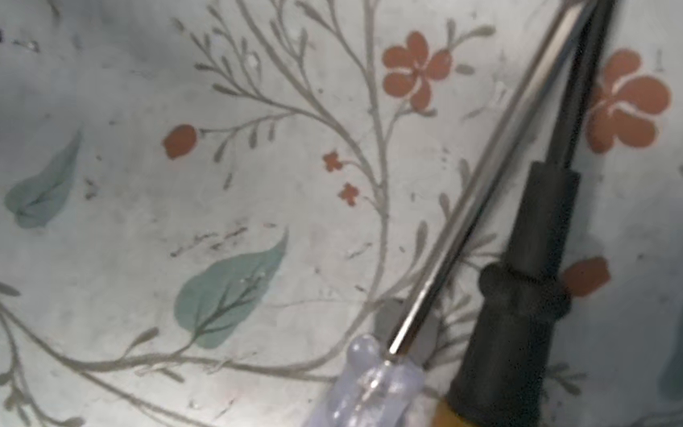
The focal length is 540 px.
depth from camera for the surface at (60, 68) 127 mm
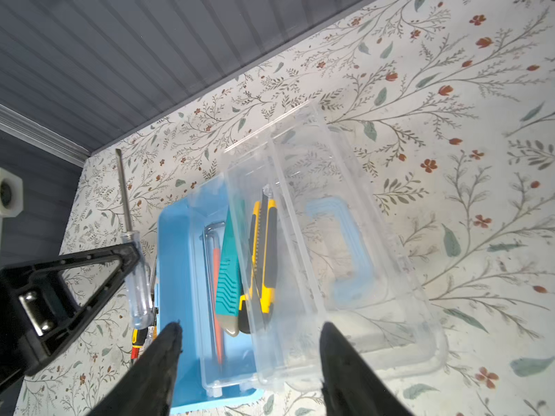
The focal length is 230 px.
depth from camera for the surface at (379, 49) 400 mm
